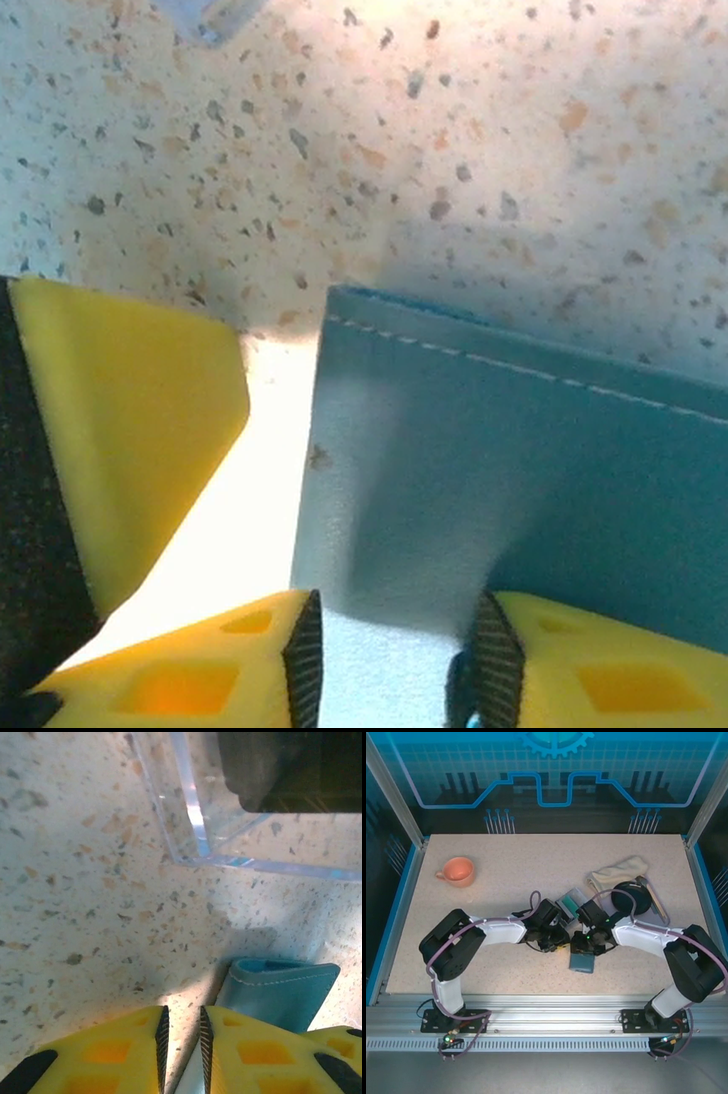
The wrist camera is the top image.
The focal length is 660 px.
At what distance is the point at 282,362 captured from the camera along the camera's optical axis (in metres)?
0.11

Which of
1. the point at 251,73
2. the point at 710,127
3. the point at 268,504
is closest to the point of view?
the point at 710,127

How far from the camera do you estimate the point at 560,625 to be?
0.250ft

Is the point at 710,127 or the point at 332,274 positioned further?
the point at 332,274

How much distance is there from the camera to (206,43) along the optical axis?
10.1 cm

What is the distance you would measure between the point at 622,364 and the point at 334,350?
0.123ft

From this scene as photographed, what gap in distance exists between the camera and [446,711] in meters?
0.10

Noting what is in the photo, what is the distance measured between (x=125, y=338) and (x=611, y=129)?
6.3 centimetres

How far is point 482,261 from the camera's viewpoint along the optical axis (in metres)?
0.09

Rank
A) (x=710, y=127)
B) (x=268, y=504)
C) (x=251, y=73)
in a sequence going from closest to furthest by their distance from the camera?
1. (x=710, y=127)
2. (x=251, y=73)
3. (x=268, y=504)

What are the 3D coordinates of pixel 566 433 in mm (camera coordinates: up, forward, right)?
(-9, 82, 25)

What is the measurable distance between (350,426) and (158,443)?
0.03 metres

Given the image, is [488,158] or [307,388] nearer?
[488,158]

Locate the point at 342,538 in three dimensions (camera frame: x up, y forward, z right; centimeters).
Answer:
(-2.6, 10.0, -0.3)

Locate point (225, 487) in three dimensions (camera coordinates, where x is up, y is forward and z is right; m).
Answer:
(-0.023, 0.126, -0.026)

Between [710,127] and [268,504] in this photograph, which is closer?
[710,127]

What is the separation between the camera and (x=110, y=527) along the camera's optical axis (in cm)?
6.8

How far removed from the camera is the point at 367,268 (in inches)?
3.97

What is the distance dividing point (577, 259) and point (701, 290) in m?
0.02

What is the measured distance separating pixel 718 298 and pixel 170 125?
0.09 m

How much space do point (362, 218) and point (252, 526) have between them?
6.3 cm

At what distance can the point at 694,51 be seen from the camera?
7.6cm

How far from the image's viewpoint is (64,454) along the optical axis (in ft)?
0.21
